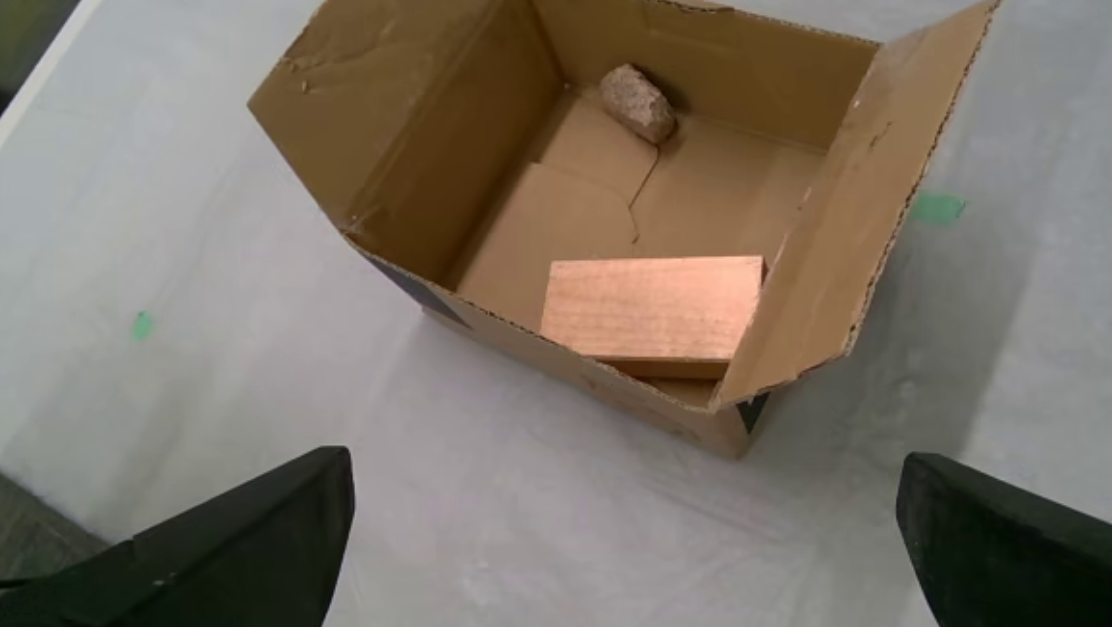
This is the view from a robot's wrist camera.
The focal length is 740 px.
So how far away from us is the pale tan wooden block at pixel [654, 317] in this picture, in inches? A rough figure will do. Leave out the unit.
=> 16
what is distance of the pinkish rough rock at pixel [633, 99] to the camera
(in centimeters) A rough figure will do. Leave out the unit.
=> 48
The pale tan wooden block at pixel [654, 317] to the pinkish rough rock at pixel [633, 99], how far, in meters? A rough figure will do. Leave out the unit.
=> 0.16
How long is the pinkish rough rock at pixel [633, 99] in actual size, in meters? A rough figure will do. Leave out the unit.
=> 0.06
